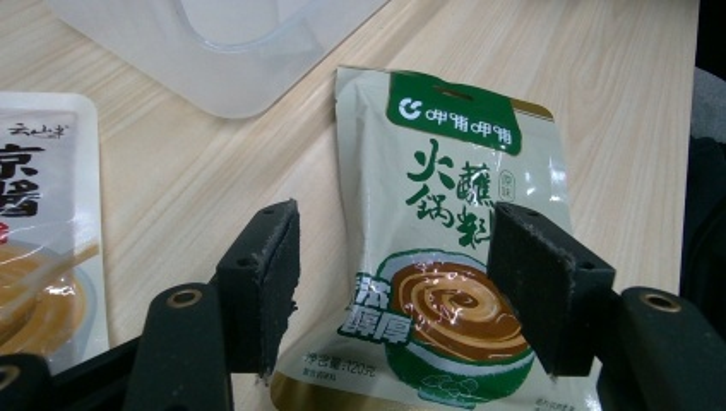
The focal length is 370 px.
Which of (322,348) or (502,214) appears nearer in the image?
(502,214)

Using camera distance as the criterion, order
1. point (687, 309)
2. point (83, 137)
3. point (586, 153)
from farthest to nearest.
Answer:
point (586, 153)
point (83, 137)
point (687, 309)

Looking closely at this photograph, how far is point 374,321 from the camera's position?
0.124 metres

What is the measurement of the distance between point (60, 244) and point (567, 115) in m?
0.260

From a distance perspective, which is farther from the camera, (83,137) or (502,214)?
(83,137)

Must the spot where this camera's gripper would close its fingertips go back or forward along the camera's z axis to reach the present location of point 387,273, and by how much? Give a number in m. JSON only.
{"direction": "forward", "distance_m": 0.020}

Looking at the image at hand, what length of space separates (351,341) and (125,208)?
0.108 meters

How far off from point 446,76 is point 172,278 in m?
0.182

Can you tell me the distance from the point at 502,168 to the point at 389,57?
3.80 inches

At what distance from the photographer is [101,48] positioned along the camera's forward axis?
0.188 m

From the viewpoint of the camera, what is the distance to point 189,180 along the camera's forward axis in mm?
162

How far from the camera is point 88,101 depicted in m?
0.172

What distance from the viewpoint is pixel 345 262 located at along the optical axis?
157 mm

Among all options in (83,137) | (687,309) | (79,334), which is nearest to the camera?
(687,309)

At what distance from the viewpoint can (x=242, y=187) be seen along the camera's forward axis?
165 mm

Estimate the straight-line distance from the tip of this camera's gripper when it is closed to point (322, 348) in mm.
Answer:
46

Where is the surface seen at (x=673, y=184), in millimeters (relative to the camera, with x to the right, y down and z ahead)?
(180, -13, 213)

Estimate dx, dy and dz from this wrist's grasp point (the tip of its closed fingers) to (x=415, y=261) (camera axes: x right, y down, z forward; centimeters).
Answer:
(1.0, 1.4, 2.8)

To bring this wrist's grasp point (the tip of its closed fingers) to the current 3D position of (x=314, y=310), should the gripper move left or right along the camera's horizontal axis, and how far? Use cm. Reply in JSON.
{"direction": "left", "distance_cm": 2.9}

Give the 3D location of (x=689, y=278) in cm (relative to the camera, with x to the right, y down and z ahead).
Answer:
(20.7, 4.6, 23.4)

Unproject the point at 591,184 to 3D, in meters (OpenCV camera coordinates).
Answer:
(0.125, -0.012, 0.202)

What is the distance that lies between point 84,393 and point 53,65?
0.615 feet

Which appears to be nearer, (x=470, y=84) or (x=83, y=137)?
(x=83, y=137)

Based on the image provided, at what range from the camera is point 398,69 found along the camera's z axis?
8.41 inches

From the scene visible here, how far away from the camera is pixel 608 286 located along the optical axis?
6.9 cm

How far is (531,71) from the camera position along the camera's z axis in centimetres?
24.1

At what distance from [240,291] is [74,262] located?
0.102m
